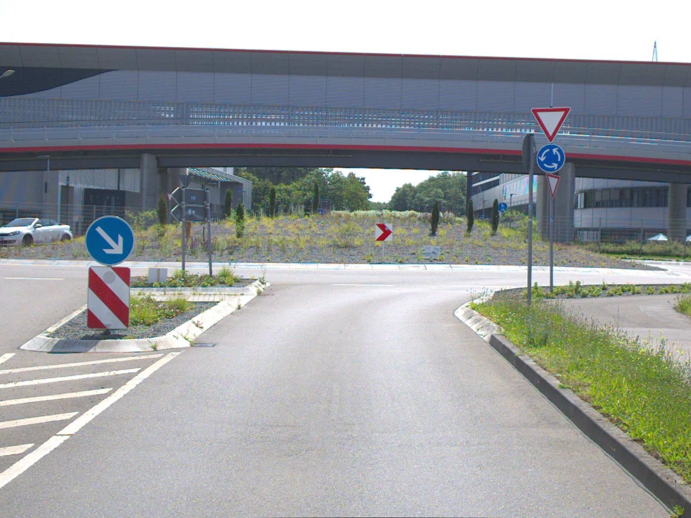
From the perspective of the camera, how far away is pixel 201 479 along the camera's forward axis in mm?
8767

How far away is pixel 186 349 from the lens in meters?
17.4

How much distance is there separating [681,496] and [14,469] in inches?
159

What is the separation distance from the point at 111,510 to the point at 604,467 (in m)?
3.32

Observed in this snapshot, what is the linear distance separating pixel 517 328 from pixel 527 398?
17.6ft

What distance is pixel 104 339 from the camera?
684 inches

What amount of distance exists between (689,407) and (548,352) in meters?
5.38

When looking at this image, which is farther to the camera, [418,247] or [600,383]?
[418,247]

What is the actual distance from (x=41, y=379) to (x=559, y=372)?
491cm

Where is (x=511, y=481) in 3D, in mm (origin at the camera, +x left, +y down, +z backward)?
(-988, 1317, -8781)

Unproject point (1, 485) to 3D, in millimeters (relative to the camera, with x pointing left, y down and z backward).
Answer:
(2057, 1345, -8877)

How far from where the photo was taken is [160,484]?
8.55m

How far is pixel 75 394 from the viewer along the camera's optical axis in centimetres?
1302

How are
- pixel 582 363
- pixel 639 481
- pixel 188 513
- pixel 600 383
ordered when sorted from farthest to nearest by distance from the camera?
pixel 582 363 > pixel 600 383 > pixel 639 481 > pixel 188 513

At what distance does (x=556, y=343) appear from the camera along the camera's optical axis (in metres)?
16.5

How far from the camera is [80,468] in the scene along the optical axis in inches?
365

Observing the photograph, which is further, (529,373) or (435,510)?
(529,373)

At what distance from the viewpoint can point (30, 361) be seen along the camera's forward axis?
15979 mm

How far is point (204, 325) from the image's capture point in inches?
788

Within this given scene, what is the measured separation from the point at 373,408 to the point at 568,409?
1.62m

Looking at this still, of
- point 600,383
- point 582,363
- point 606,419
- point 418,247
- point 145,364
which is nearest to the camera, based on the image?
point 606,419

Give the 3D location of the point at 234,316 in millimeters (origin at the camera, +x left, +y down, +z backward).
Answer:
(1724, 881, -23070)
